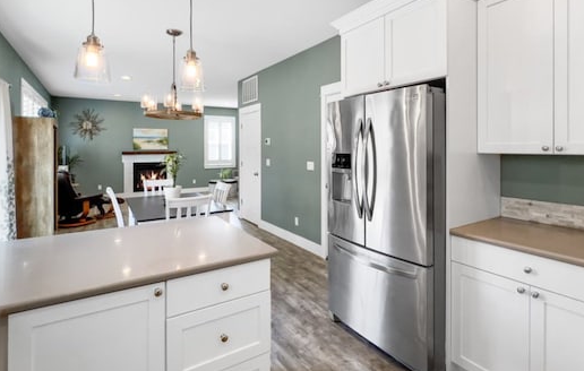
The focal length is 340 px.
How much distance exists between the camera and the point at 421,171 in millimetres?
1922

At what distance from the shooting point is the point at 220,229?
2.06 m

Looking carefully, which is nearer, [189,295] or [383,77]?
[189,295]

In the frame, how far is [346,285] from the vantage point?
8.18ft

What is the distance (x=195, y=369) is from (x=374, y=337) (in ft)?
4.20

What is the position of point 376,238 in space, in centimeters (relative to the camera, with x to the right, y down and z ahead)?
(55, 34, 220)

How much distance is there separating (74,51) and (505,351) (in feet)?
18.6

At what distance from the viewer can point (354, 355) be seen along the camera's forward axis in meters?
2.26

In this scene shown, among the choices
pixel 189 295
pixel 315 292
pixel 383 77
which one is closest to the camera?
pixel 189 295

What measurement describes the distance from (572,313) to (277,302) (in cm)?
214

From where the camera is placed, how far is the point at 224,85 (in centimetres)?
702

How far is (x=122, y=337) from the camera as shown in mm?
1301

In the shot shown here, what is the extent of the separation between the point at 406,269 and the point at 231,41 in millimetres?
3424

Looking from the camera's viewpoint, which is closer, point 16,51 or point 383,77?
point 383,77

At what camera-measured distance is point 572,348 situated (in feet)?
4.90

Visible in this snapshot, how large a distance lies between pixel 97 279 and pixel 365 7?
232 cm

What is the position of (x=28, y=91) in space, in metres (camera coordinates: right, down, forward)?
(-4.20, -1.51, 5.64)

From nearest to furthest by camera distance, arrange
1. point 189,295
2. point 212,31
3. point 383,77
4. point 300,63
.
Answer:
point 189,295 → point 383,77 → point 212,31 → point 300,63

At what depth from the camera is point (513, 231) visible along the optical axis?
6.41 feet

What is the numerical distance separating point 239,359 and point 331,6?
2977mm

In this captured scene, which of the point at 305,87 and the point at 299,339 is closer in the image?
the point at 299,339

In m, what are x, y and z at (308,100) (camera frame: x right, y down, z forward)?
(0.22, -1.11, 4.45)

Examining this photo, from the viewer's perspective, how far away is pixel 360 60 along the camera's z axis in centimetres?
253
